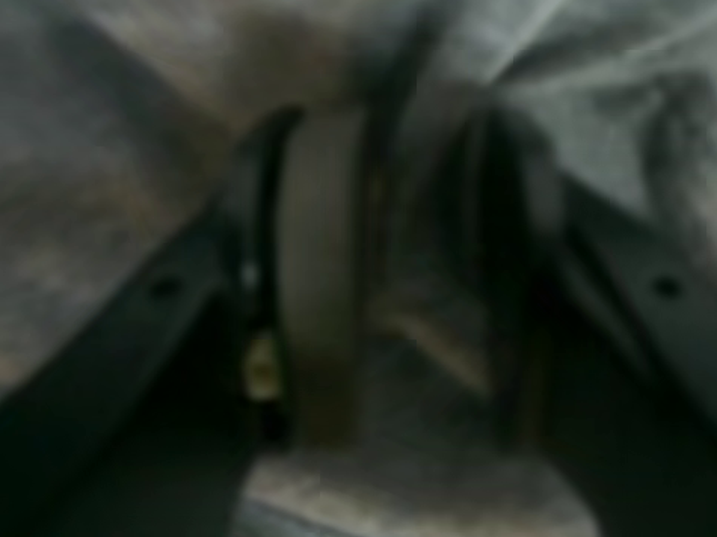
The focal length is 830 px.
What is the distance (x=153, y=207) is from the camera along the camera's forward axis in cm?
12.7

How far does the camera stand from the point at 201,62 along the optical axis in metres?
0.122

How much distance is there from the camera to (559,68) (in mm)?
110

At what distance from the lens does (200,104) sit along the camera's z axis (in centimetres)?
12.5

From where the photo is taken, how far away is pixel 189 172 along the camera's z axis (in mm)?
126

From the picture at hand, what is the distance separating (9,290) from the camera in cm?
13.3
